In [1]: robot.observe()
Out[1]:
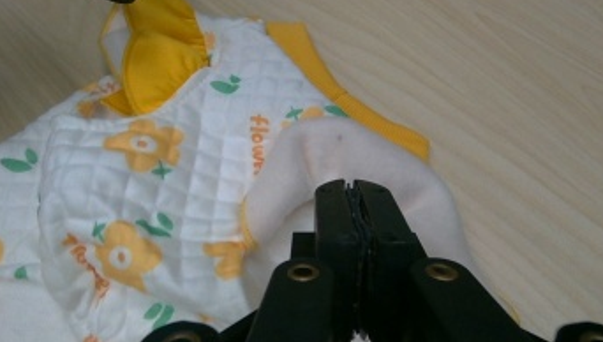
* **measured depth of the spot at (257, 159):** 172 millimeters
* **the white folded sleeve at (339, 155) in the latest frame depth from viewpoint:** 162 millimeters
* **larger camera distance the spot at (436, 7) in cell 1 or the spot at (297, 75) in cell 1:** the spot at (436, 7) in cell 1
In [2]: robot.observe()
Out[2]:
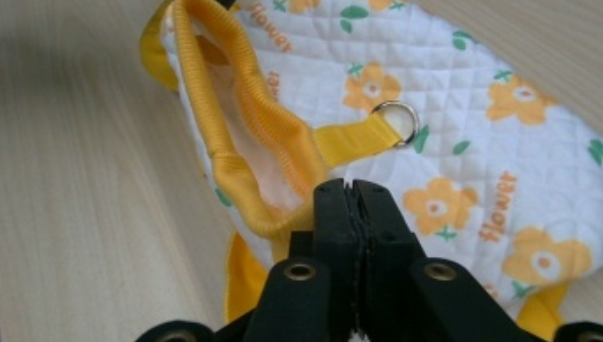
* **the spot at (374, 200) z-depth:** 87 millimeters
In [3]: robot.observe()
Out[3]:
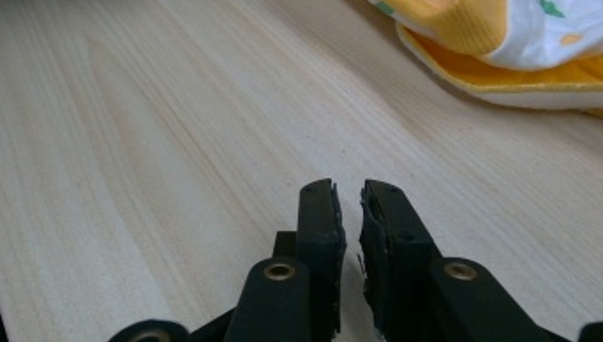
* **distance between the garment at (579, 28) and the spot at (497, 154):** 51 millimeters
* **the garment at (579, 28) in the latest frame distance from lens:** 131 millimeters
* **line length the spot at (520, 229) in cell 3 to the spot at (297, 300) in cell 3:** 93 millimeters
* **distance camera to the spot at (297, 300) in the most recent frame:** 62 millimeters
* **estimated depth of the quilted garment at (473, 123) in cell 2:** 164 millimeters
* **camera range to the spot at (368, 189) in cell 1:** 93 millimeters
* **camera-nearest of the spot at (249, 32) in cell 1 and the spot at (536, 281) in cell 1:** the spot at (536, 281) in cell 1
